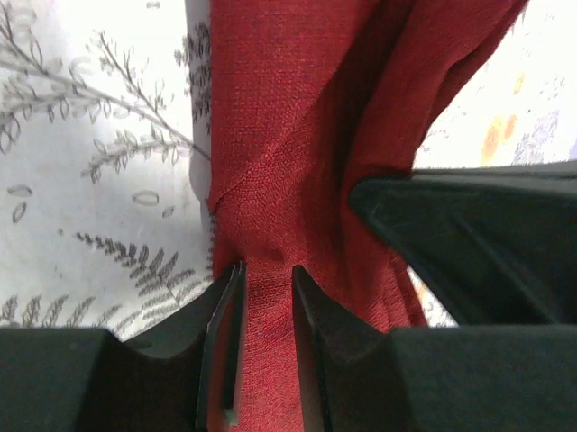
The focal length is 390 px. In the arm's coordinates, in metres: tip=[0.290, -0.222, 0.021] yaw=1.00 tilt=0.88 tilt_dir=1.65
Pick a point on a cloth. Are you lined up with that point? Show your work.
Cloth: at (340, 72)
Going straight down, the gripper lands at: (265, 268)
Error right in the picture ≈ 0.029 m
Error up in the picture ≈ 0.071 m
Picture right, in the arm's axes = (cos(yaw), sin(yaw)) = (cos(1.00), sin(1.00)) = (0.540, 0.841)
Picture up, in the arm's axes = (-sin(yaw), cos(yaw)) = (-0.841, 0.540)
Move = error right × picture right + error up × picture up = 0.029 × (0.540, 0.841) + 0.071 × (-0.841, 0.540) = (-0.044, 0.063) m
New position = tip + move = (0.290, -0.222) + (-0.044, 0.063) = (0.246, -0.159) m
Distance to move = √((-0.044)² + 0.063²) = 0.077 m
Lined up (within 0.02 m)? 0.077 ≥ 0.02, so no
